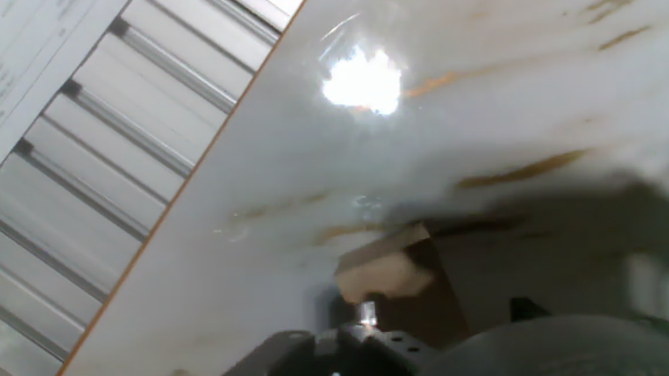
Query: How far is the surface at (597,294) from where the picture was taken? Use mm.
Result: 285
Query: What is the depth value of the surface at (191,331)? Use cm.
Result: 31.0
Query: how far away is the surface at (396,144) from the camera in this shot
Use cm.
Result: 28.9
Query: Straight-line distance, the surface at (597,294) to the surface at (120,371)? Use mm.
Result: 277
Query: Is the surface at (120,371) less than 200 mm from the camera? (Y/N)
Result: N
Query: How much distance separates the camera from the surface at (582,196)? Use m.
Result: 0.282
